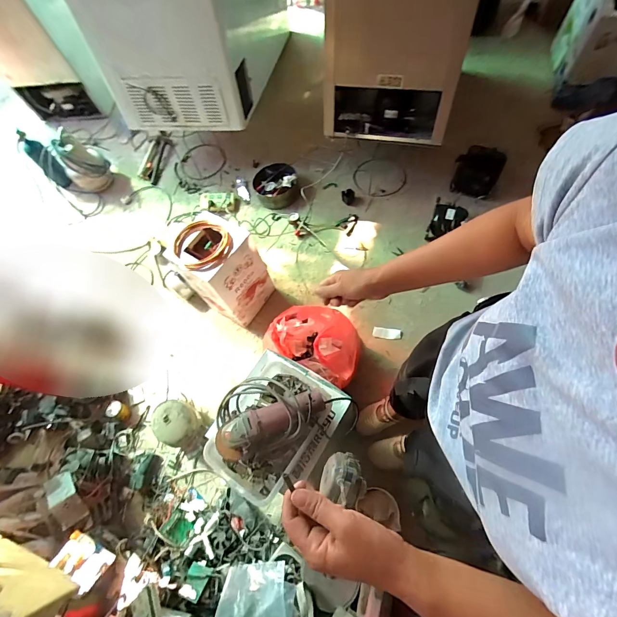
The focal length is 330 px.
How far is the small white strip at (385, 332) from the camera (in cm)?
150.8
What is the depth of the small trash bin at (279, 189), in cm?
184.3
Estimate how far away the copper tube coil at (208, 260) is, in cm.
125.6
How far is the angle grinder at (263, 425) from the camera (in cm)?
81.9
